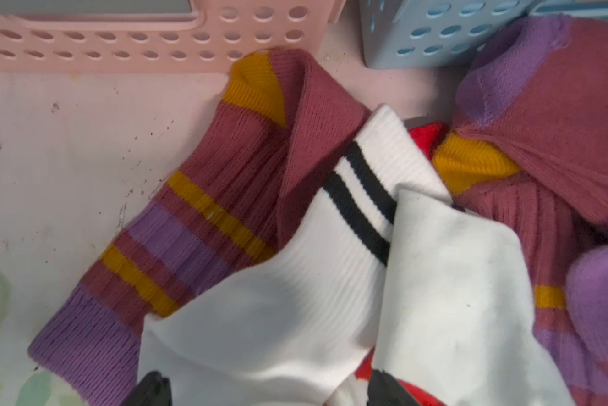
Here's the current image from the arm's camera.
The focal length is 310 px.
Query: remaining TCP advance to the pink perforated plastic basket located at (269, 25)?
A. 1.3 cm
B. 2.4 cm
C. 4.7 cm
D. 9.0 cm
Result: D
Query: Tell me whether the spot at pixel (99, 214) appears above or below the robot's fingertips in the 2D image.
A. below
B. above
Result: B
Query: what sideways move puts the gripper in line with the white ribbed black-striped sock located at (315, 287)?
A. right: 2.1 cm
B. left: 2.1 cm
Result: A
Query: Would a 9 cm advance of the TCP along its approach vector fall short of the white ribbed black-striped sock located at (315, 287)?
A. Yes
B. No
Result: B
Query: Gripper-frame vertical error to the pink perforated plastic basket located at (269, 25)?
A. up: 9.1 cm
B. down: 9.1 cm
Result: A
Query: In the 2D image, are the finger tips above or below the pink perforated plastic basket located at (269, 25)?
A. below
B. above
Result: A
